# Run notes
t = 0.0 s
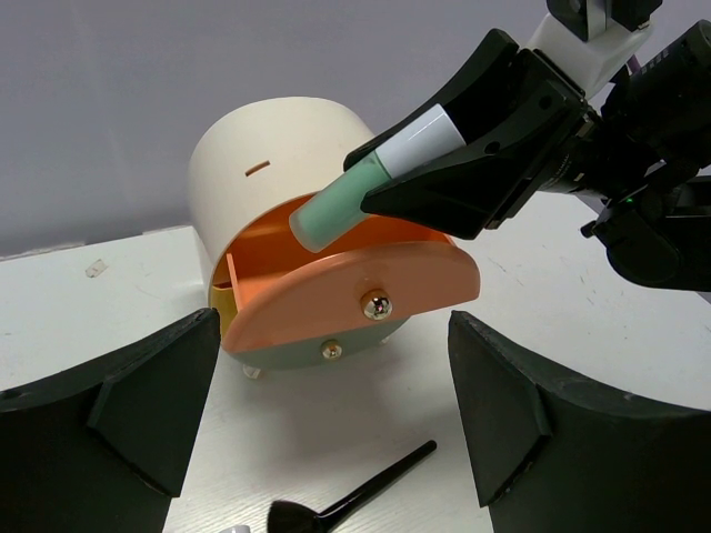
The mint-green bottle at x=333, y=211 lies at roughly 0.27 m from the camera.
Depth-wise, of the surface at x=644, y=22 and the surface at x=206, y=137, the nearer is the surface at x=644, y=22.
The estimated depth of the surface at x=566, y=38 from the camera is 0.23 m.
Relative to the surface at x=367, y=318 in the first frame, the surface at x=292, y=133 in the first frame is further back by 0.05 m.
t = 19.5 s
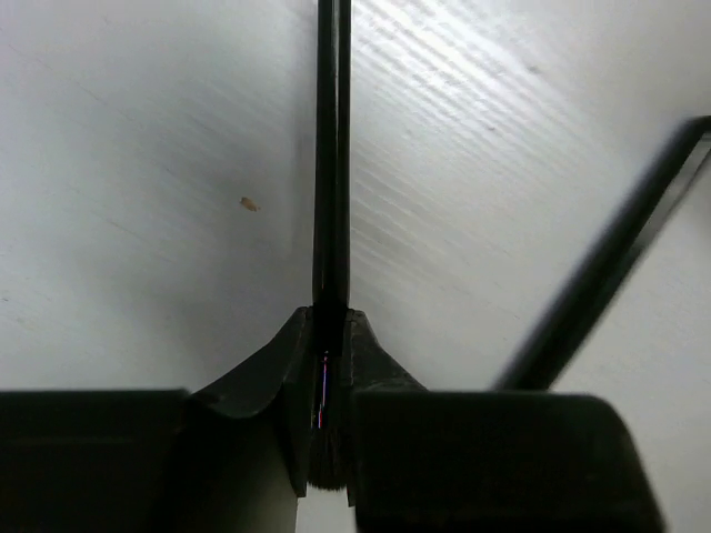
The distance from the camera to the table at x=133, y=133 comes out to 0.14 m.
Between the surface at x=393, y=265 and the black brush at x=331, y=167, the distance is 0.04 m.
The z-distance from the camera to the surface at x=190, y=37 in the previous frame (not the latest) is 0.51 m.
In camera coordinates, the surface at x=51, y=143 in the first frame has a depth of 0.52 m.
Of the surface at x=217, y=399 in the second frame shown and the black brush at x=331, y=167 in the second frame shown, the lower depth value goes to the surface at x=217, y=399 in the second frame shown.
